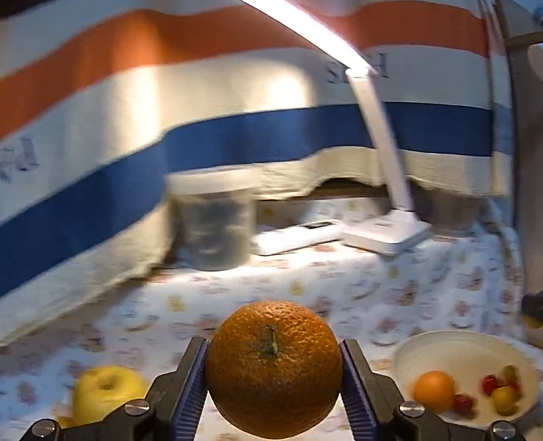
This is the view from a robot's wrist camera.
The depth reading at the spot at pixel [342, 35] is 405 millimetres.
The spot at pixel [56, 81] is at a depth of 241 millimetres.
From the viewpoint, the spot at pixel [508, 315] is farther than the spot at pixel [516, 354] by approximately 126 millimetres.
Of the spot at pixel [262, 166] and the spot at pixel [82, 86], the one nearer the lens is the spot at pixel [82, 86].
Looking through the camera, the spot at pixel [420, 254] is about 402 millimetres away.
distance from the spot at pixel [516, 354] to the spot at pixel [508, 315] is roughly 155 millimetres
